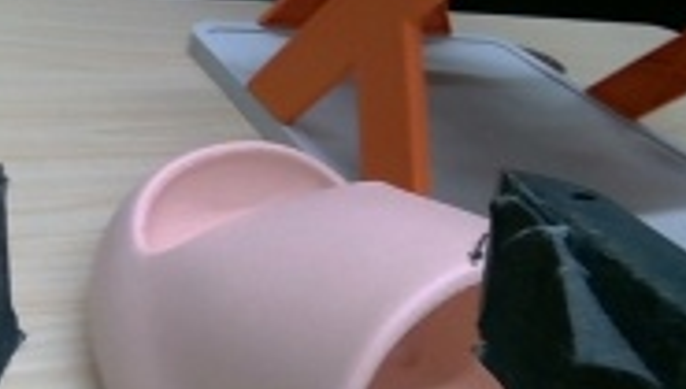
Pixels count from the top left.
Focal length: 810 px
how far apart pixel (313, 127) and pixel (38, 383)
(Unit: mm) Best guess: 197 mm.
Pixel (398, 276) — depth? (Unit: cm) The camera is 17.1 cm from pixel (398, 276).
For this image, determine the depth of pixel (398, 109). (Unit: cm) Estimated at 30.2 cm.
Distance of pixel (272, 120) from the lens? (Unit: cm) 37.2 cm, roughly.
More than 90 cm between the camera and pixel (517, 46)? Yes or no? No
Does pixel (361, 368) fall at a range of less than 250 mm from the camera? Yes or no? Yes
